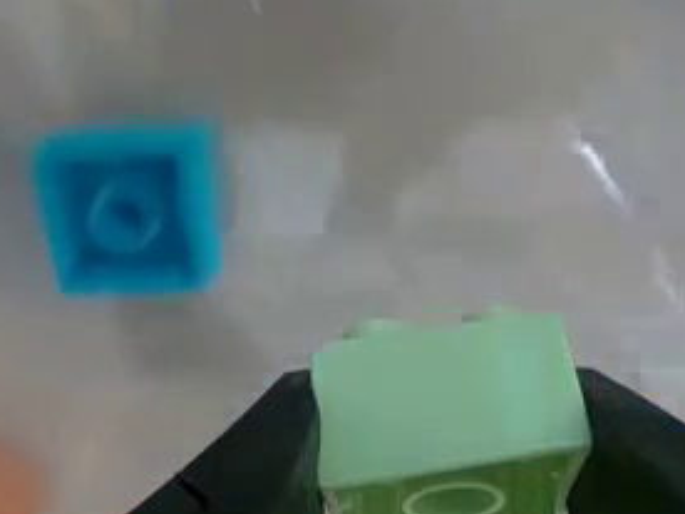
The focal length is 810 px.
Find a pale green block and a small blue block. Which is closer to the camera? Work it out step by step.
Pale green block: pixel (450, 440), depth: about 9.2 cm
Small blue block: pixel (122, 209), depth: about 16.6 cm
Comparison: 9.2 < 16.6
Answer: pale green block
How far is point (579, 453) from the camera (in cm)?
9.1
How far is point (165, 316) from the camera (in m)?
0.201
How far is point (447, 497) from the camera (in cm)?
9.8
